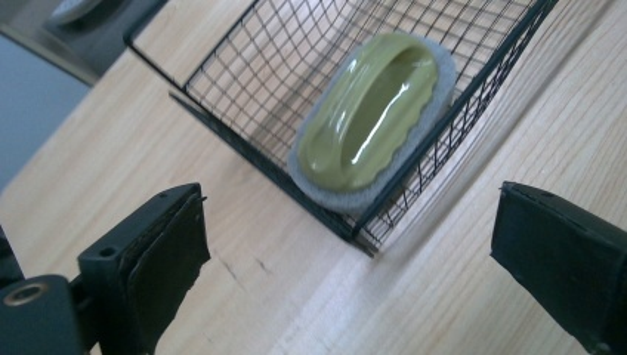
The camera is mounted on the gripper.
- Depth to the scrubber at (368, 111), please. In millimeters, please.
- In this image, the depth of the scrubber at (368, 111) is roughly 193 millimeters.
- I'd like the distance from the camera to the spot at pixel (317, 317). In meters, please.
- Along the camera's viewing axis, the spot at pixel (317, 317) is 0.207 meters out.
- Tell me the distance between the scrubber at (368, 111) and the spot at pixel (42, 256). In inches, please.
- The scrubber at (368, 111) and the spot at pixel (42, 256) sit about 13.4 inches from each other.
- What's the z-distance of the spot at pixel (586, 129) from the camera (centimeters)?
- The spot at pixel (586, 129) is at a depth of 19.1 centimeters.
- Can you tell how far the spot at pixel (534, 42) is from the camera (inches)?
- The distance from the camera to the spot at pixel (534, 42) is 8.6 inches.
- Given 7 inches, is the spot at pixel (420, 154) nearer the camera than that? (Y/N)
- Y
